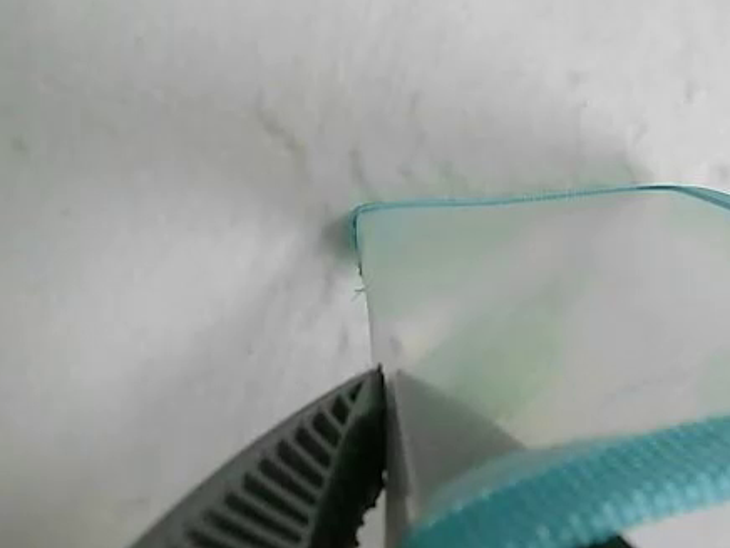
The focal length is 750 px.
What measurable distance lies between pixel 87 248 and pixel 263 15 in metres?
0.108

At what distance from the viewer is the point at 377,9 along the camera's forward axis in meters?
0.282

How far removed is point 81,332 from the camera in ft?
0.931

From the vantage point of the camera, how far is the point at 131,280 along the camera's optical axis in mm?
283

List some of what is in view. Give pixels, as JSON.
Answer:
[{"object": "clear pouch wall", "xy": [630, 309]}]

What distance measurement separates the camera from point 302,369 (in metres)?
0.276

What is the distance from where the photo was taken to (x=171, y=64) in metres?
0.287

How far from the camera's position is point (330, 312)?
27.7 centimetres

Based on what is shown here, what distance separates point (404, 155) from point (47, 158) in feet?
0.430

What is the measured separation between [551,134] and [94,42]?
0.174m

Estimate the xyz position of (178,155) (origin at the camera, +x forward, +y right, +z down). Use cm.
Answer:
(28.5, -6.9, -4.4)

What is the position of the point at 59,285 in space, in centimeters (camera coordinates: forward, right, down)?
(28.5, -11.0, 0.4)

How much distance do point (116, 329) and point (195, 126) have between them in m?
0.079

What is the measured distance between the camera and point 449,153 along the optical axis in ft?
0.906

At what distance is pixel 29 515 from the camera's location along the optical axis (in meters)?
0.282
